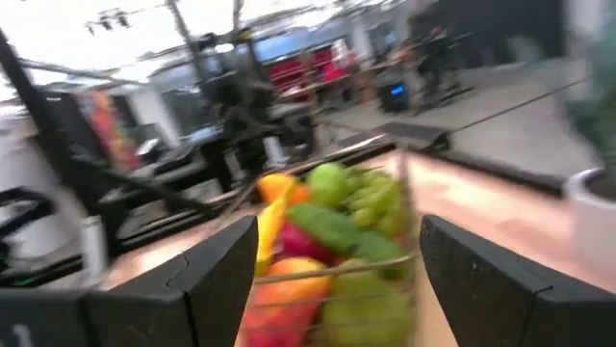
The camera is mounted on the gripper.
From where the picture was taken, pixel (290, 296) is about twenty-seven centimetres away.
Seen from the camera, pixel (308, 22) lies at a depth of five hundred twenty-seven centimetres.
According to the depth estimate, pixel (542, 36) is four hundred seventy-four centimetres from the camera.
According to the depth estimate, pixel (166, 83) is four hundred eighty-eight centimetres from the camera.
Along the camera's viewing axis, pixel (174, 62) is four hundred eighty-one centimetres out.
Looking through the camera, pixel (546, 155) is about two hundred forty centimetres away.
